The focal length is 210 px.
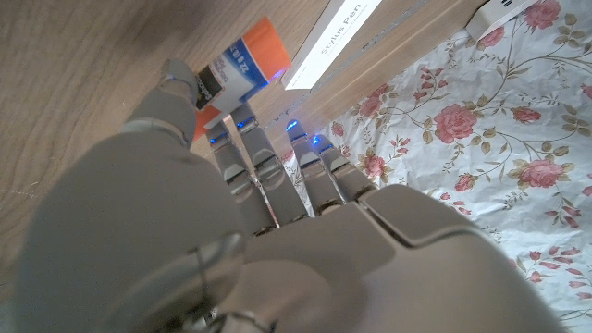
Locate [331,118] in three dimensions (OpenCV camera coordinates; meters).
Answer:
(0.119, -0.142, 0.612)

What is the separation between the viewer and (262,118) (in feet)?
1.255

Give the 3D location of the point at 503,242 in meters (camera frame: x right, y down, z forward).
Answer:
(0.465, 0.144, 0.453)

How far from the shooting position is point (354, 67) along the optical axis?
1.291ft

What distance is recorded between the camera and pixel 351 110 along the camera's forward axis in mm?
609

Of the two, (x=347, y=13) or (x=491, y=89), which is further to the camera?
(x=491, y=89)

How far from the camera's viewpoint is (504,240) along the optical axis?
0.452 metres

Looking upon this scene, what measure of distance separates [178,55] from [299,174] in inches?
20.74

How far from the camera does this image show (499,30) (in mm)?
476

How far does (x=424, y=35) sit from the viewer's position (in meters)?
0.423

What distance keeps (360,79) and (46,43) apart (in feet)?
1.506

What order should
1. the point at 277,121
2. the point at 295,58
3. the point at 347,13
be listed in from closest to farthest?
the point at 347,13 < the point at 295,58 < the point at 277,121

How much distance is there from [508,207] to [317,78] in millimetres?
489

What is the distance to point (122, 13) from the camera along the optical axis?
0.461 ft

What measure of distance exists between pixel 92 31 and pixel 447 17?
21.48 inches

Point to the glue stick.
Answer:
(236, 74)

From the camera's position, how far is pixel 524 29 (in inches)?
17.99

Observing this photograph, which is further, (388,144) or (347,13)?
(388,144)
